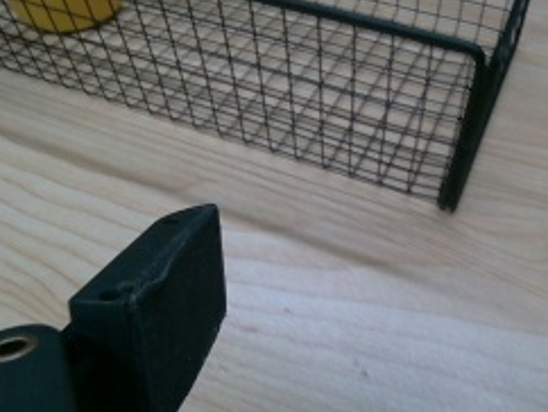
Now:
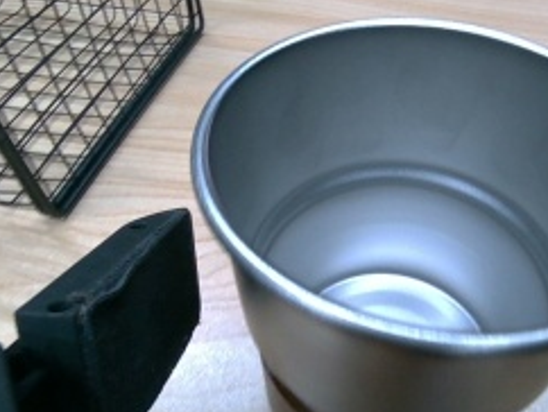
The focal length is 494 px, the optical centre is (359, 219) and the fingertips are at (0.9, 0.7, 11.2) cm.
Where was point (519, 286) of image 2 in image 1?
out of view
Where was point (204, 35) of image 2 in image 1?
[518, 51]
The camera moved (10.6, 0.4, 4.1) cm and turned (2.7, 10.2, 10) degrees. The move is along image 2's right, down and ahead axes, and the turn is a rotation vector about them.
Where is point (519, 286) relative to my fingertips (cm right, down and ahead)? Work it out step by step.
Match in image 1: out of view, so can't triangulate
Depth ~ 12.3 cm
Right of the camera = (x - centre x) * depth / focal length = (519 - 359) * 12.3 / 494 = 4.0 cm
Down from the camera = (y - centre y) * depth / focal length = (286 - 219) * 12.3 / 494 = 1.7 cm
Offset = (right, down, depth) - fingertips = (4.0, 1.7, 12.3) - (0.9, 0.7, 11.2) = (3.1, 1.0, 1.1) cm
Between the fingers? maybe
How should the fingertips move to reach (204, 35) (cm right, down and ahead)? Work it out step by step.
Match in image 1: (518, 51)
Lens distortion: small
Corrected for the turn = (518, 51) rotated by (-2.7, -10.2, -10) degrees = (396, 66)
Shift in x = 396 - 204 = 192 px
Pixels from centre = 396 - 359 = 37 px
Depth = (focal length * move right - pixels from centre * move ahead) / shift = (494 * 10.6 - 37 * 4.1) / 192 = (5236.4 - 151.7) / 192 = 5084.7 / 192 = 26.5 cm
Right of the camera = (x - centre x) * depth / focal length = (204 - 359) * 26.5 / 494 = -8.3 cm
Down from the camera = (y - centre y) * depth / focal length = (35 - 219) * 26.5 / 494 = -9.9 cm
Offset = (right, down, depth) - fingertips = (-8.3, -9.9, 26.5) - (0.9, 0.7, 11.2) = (-9.2, -10.6, 15.3) cm
Between the fingers? no
